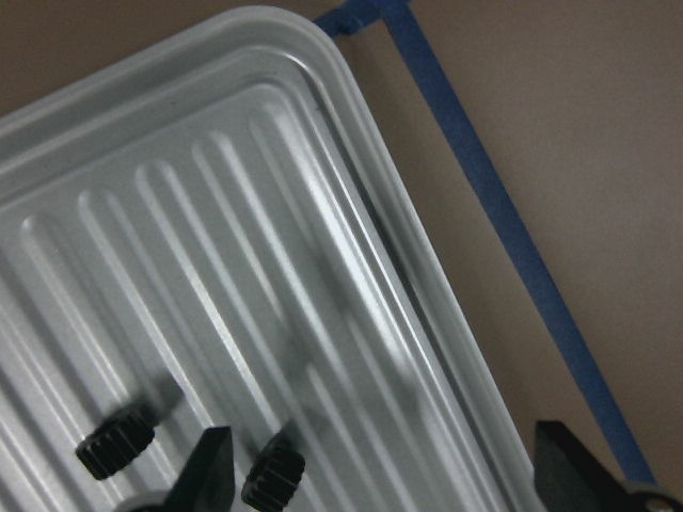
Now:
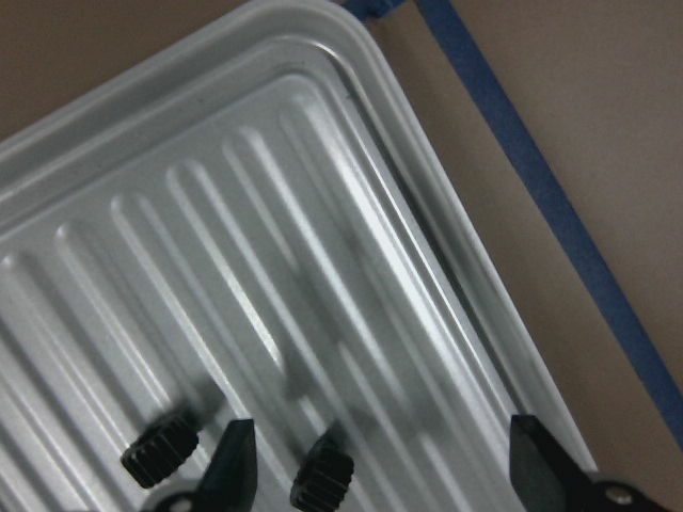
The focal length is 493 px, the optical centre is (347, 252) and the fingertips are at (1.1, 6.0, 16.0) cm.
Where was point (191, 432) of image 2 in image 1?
[147, 426]
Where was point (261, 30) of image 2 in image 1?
[236, 39]
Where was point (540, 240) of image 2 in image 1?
[492, 255]
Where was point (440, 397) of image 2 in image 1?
[391, 399]
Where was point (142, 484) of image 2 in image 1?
[95, 476]
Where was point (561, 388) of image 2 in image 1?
[506, 395]
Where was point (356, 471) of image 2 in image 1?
[307, 470]
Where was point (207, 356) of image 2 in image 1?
[167, 353]
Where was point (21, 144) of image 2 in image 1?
out of view
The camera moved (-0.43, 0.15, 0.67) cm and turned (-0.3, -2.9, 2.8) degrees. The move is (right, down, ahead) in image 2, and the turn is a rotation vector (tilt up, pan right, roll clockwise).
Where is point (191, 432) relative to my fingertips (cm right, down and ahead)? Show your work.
Match in image 1: (147, 426)
Lens distortion: small
Corrected for the turn = (147, 426) rotated by (0.3, 2.9, -2.8) degrees = (184, 429)
Shift in x = 184 - 191 = -7 px, too small to triangulate
Depth ~ 15.6 cm
Right of the camera = (x - centre x) * depth / focal length = (191 - 347) * 15.6 / 493 = -4.9 cm
Down from the camera = (y - centre y) * depth / focal length = (432 - 252) * 15.6 / 493 = 5.7 cm
Offset = (right, down, depth) - fingertips = (-4.9, 5.7, 15.6) - (1.1, 6.0, 16.0) = (-6.0, -0.3, -0.4) cm
If I closed now, would that point be between the fingertips? no
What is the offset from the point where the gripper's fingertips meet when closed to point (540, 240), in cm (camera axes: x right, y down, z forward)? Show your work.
Match in image 1: (492, 255)
Lens distortion: small
Corrected for the turn = (492, 255) rotated by (0.3, 2.9, -2.8) degrees = (519, 245)
Shift in x = 519 - 540 = -21 px
Pixels from centre = 519 - 347 = 172 px
Depth = (focal length * move right - pixels from centre * move ahead) / shift = (493 * (-0.43) - 172 * 0.67) / (-21) = (-211.99 - 115.24) / (-21) = -327.23 / (-21) = 15.6 cm
Right of the camera = (x - centre x) * depth / focal length = (540 - 347) * 15.6 / 493 = 6.1 cm
Down from the camera = (y - centre y) * depth / focal length = (240 - 252) * 15.6 / 493 = -0.4 cm
Offset = (right, down, depth) - fingertips = (6.1, -0.4, 15.6) - (1.1, 6.0, 16.0) = (5.0, -6.4, -0.4) cm
If I closed now, would that point be between the fingertips? no
